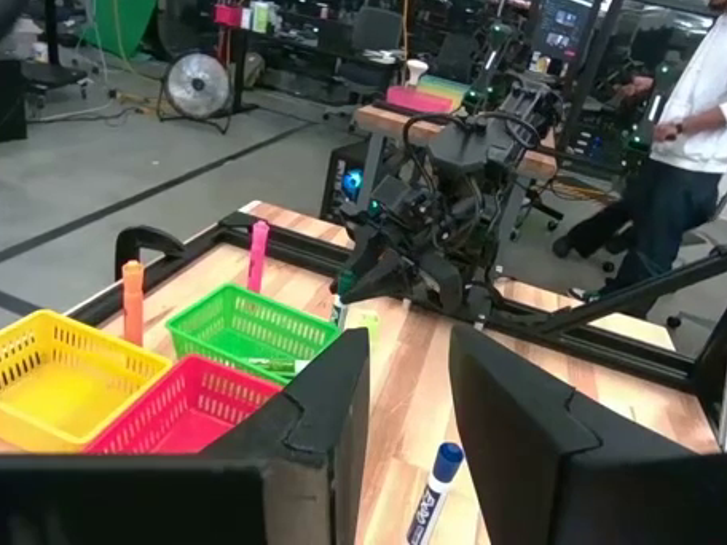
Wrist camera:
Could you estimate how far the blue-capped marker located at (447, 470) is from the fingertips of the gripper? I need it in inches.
about 10.9 in

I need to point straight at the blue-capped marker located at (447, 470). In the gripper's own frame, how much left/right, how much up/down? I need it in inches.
1.7 in to the right, 7.8 in down

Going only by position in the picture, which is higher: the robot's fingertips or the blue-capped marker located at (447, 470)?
the robot's fingertips

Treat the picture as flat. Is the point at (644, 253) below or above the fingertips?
above

